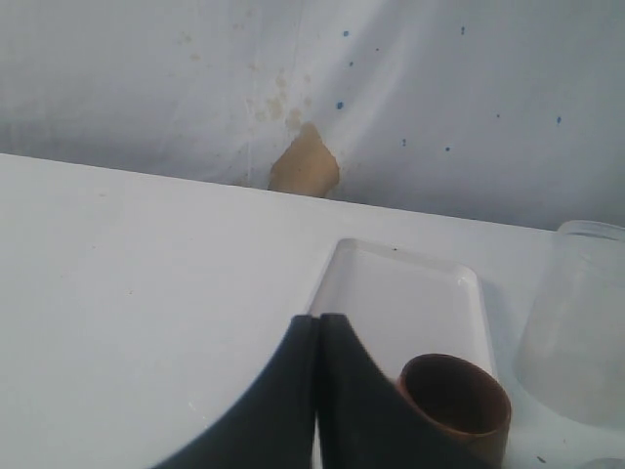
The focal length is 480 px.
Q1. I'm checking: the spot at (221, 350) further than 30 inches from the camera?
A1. no

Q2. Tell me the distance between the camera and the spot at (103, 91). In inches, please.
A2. 29.5 inches

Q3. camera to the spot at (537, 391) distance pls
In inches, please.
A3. 16.1 inches

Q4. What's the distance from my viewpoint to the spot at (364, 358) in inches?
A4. 3.7 inches

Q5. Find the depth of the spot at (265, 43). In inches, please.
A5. 27.6 inches

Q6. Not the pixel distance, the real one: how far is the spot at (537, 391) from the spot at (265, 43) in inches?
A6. 21.9 inches

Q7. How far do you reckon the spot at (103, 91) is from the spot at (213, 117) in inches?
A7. 6.8 inches

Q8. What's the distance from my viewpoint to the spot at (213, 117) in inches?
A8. 29.8 inches

